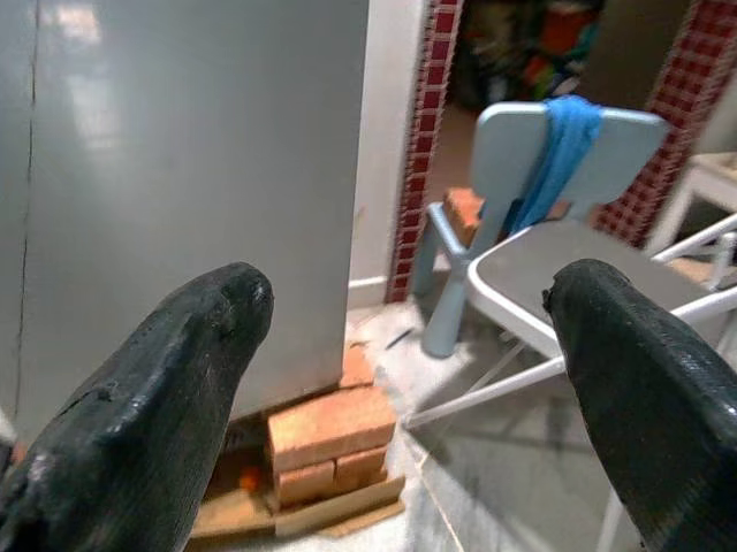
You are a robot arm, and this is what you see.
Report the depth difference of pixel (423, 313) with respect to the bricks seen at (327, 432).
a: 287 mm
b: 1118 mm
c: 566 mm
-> c
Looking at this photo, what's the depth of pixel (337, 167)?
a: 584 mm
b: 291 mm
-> a
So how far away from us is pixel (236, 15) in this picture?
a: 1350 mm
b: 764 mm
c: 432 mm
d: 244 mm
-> c
